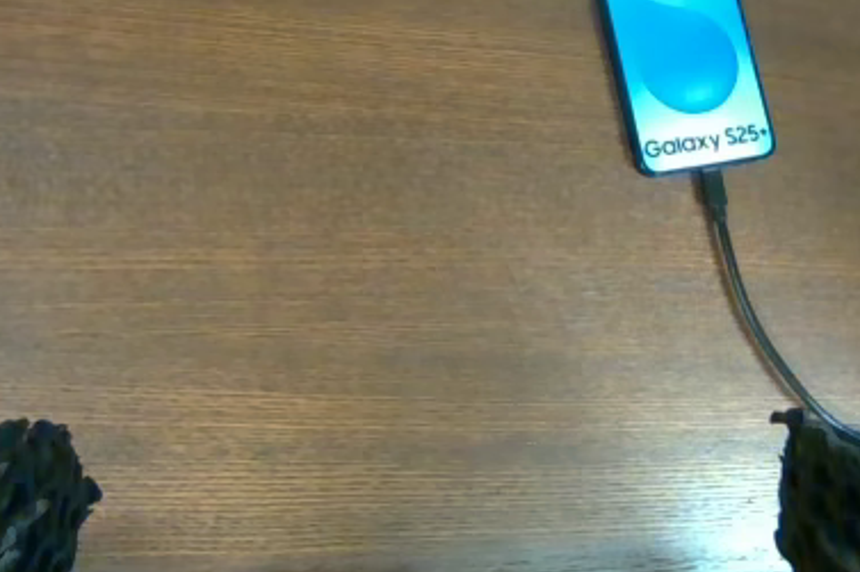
Relative to the end effector, the phone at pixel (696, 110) falls on the right.
Along the tool axis, the phone sits beyond the tool tip by 28.1 cm.
